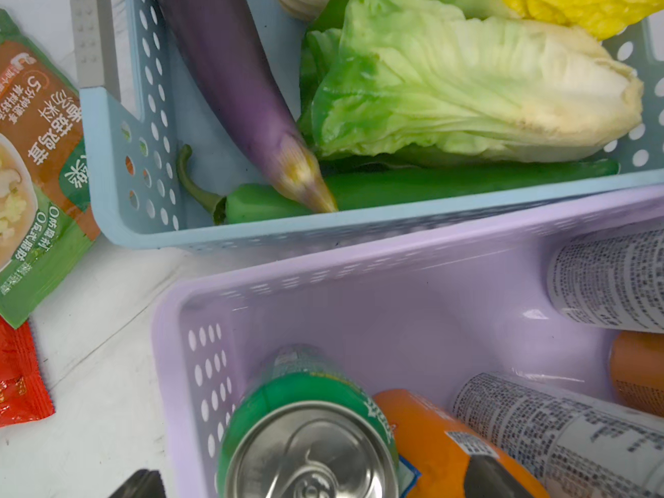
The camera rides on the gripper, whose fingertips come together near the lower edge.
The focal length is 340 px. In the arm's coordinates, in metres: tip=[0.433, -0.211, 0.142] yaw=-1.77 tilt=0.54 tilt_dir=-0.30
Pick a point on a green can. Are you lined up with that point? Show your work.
Green can: at (306, 468)
Spot straight below the gripper: (288, 466)
Gap right in the image ≈ 0.005 m
Gap up in the image ≈ 0.000 m
Image right, in the arm's axes = (cos(yaw), sin(yaw)) = (cos(-1.77), sin(-1.77)) = (-0.198, -0.980)
Image up, in the arm's axes = (-sin(yaw), cos(yaw)) = (0.980, -0.198)
Move = gap right * image right + gap up * image up = 0.005 * (-0.198, -0.980) + 0.000 * (0.980, -0.198) = (-0.001, -0.005) m
Target = tip + move = (0.433, -0.211) + (-0.001, -0.005) = (0.432, -0.216) m
Length of the move = sqrt((-0.001)^2 + (-0.005)^2) = 0.005 m
Lined up (within 0.02 m)? 0.005 < 0.02, so yes
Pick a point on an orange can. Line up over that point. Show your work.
Orange can: at (438, 443)
Spot straight below the gripper: (288, 466)
Gap right in the image ≈ 0.060 m
Gap up in the image ≈ -0.004 m
Image right, in the arm's axes = (cos(yaw), sin(yaw)) = (cos(-1.77), sin(-1.77)) = (-0.198, -0.980)
Image up, in the arm's axes = (-sin(yaw), cos(yaw)) = (0.980, -0.198)
Move = gap right * image right + gap up * image up = 0.060 * (-0.198, -0.980) + (-0.004) * (0.980, -0.198) = (-0.016, -0.058) m
Target = tip + move = (0.433, -0.211) + (-0.016, -0.058) = (0.417, -0.269) m
Length of the move = sqrt((-0.016)^2 + (-0.058)^2) = 0.060 m
Lined up before the move (within 0.02 m)? 0.060 >= 0.02, so no
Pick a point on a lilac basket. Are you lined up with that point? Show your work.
Lilac basket: at (428, 308)
Spot straight below the gripper: (288, 466)
Gap right in the image ≈ 0.095 m
Gap up in the image ≈ 0.046 m
Image right, in the arm's axes = (cos(yaw), sin(yaw)) = (cos(-1.77), sin(-1.77)) = (-0.198, -0.980)
Image up, in the arm's axes = (-sin(yaw), cos(yaw)) = (0.980, -0.198)
Move = gap right * image right + gap up * image up = 0.095 * (-0.198, -0.980) + 0.046 * (0.980, -0.198) = (0.026, -0.102) m
Target = tip + move = (0.433, -0.211) + (0.026, -0.102) = (0.459, -0.313) m
Length of the move = sqrt(0.026^2 + (-0.102)^2) = 0.105 m
Lined up (within 0.02 m)? 0.105 >= 0.02, so no
